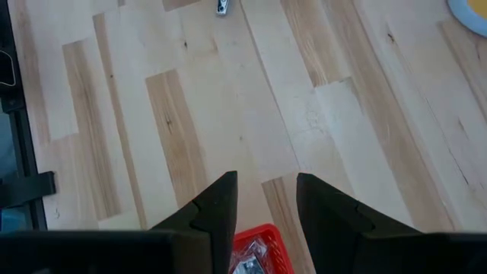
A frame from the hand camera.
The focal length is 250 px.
### What is the distance between the camera and the red basket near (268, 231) in centimetres? Just the number.
20.6

### Is the gripper pointing at the red basket tightly enough, meaning within 4 centimeters? (Y/N)
N

